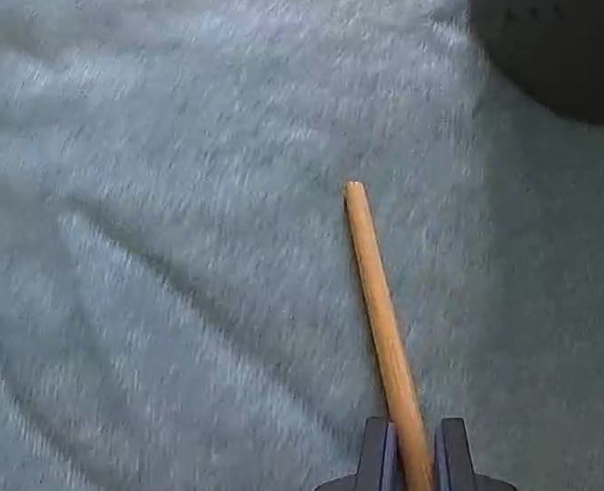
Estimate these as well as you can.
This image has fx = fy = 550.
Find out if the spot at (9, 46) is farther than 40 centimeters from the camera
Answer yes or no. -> no
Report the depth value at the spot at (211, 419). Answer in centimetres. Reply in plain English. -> 12.2 centimeters from the camera.
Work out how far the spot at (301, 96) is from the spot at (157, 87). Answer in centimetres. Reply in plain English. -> Around 3.9 centimeters, point to point.
